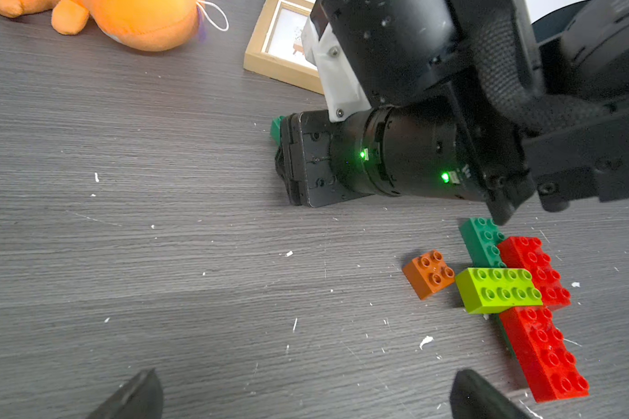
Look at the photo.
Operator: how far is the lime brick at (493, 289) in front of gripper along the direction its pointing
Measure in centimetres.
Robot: 13.8 cm
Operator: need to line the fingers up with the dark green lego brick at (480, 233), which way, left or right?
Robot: right
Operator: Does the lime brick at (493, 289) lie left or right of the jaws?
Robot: right
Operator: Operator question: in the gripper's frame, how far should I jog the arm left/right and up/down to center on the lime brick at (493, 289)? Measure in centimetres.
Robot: right 16.0 cm, down 7.6 cm
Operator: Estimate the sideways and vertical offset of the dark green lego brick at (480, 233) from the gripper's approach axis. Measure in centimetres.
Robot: right 18.6 cm, down 6.6 cm
